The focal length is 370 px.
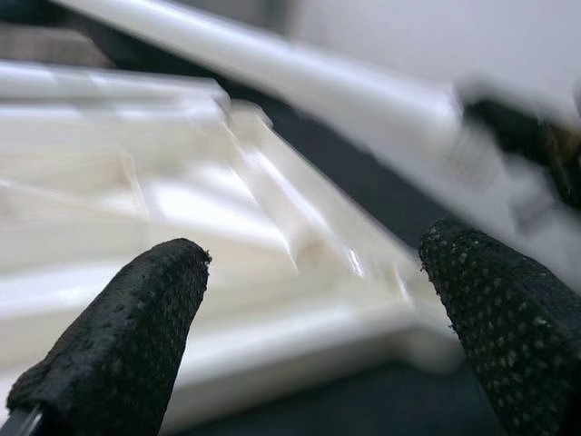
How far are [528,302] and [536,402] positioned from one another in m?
0.016

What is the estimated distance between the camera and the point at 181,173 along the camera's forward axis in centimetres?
37.7

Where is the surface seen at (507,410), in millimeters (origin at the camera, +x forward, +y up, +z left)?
(67, -35, -39)

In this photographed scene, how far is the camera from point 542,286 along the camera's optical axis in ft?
0.217

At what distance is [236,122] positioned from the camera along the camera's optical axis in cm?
47.6

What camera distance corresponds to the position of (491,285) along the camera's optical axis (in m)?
0.072

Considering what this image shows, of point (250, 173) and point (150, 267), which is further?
point (250, 173)

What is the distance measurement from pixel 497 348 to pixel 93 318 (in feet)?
0.240

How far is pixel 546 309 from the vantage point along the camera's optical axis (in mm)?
62

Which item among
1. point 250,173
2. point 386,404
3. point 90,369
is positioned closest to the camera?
point 90,369

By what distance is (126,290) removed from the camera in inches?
2.65

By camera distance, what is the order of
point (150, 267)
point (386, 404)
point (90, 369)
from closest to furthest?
point (90, 369), point (150, 267), point (386, 404)

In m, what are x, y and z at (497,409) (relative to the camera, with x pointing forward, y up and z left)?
(0.069, -0.036, -0.038)

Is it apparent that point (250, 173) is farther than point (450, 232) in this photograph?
Yes

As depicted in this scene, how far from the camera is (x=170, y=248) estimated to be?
0.280ft

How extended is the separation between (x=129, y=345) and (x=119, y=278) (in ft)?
0.054

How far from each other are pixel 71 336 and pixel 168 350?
2.0 centimetres

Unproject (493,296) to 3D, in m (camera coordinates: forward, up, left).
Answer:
(0.072, -0.015, -0.039)

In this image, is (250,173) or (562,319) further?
(250,173)

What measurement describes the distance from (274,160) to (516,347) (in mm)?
389

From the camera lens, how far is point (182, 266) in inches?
3.32

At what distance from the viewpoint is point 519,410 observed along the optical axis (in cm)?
6.4

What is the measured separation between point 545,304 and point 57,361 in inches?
3.10
